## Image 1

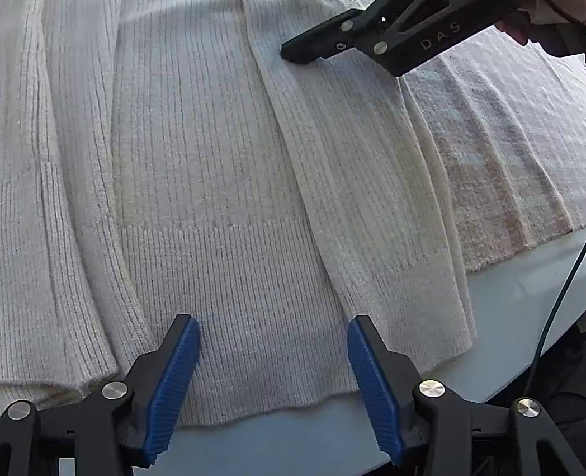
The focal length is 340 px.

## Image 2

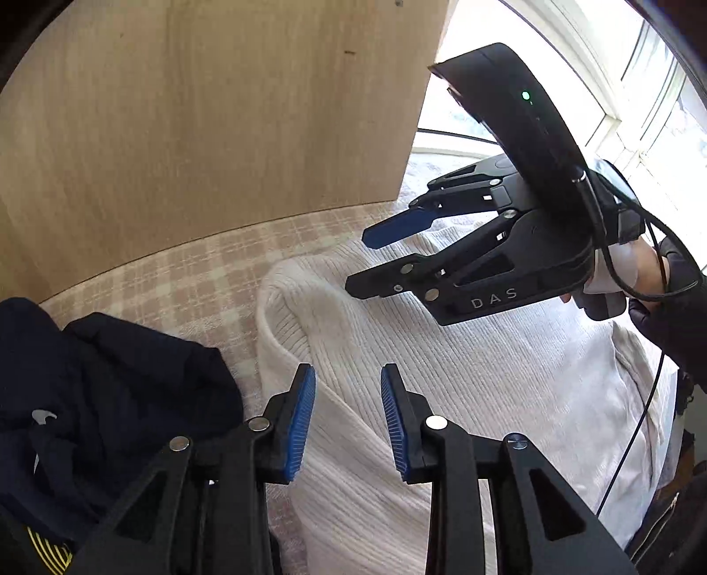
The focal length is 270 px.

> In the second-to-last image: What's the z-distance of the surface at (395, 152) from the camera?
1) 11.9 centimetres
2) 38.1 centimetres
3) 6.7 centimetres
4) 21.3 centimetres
4)
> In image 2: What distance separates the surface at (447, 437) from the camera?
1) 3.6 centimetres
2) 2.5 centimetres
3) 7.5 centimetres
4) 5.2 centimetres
3)
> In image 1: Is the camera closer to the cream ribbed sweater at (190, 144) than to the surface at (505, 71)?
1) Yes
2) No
1)
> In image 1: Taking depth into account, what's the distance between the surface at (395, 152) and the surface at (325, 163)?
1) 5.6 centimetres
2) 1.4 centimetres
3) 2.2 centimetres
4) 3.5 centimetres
1)
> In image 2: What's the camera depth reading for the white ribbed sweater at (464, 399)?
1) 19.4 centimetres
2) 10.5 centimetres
1)
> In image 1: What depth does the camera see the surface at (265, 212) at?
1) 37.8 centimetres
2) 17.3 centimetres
2)
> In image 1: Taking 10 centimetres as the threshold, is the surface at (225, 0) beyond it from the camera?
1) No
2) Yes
2)
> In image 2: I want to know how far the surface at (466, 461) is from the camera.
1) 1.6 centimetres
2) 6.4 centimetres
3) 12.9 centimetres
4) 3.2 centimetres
2)
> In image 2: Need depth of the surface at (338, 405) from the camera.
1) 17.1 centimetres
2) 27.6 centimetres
1)
